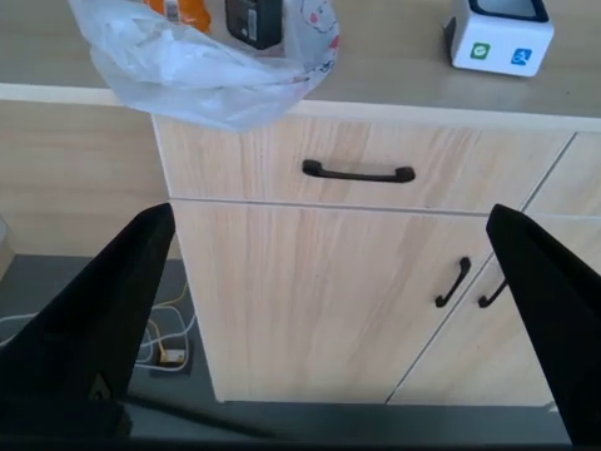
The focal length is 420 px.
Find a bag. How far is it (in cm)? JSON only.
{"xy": [183, 74], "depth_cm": 31.6}
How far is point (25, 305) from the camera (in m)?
1.21
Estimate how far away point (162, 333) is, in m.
1.18
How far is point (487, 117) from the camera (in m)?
0.41
